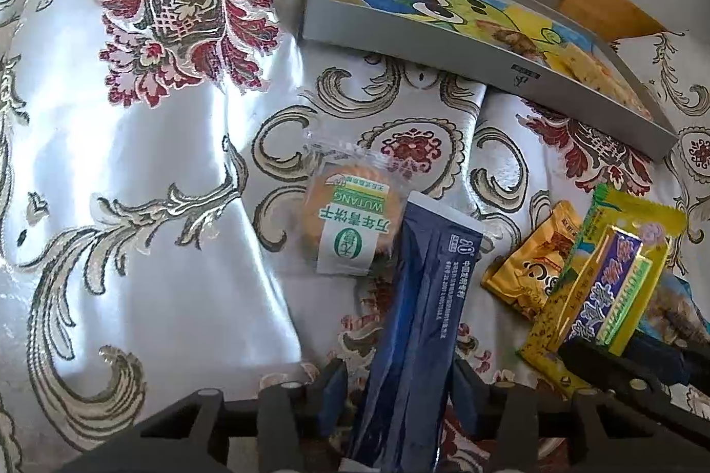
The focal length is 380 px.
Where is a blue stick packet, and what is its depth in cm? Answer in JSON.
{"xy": [396, 431], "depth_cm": 12.8}
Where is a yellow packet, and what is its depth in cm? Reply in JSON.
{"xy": [524, 281], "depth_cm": 21.7}
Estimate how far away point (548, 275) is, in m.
0.221
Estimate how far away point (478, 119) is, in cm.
25.4
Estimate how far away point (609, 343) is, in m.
0.156
